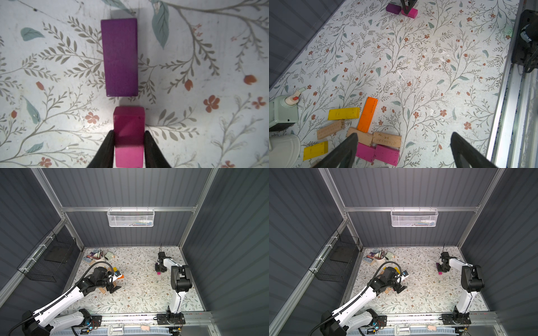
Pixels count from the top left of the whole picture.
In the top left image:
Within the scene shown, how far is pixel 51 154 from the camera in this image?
0.393 feet

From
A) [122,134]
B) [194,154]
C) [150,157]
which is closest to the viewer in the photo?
[150,157]

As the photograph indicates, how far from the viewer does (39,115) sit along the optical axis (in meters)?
0.109

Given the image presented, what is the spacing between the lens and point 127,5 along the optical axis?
0.272 feet

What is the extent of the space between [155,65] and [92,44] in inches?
2.49

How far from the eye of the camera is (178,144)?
108 millimetres

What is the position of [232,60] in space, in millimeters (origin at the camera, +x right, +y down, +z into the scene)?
(95, -19, 88)

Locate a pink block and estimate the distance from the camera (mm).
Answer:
(128,123), 86 mm

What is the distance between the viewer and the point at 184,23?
3.28 inches

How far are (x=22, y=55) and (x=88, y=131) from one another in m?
0.101

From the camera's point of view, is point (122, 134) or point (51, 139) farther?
point (51, 139)

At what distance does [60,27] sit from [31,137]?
12.8cm

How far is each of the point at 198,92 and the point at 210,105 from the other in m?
0.020

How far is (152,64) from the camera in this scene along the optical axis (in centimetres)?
9.2

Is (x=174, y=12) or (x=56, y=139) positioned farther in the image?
(x=56, y=139)

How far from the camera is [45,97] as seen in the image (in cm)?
10.4

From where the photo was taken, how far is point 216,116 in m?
0.100

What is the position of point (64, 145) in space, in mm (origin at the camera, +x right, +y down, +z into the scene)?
(-80, 72, 116)

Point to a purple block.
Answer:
[121,58]
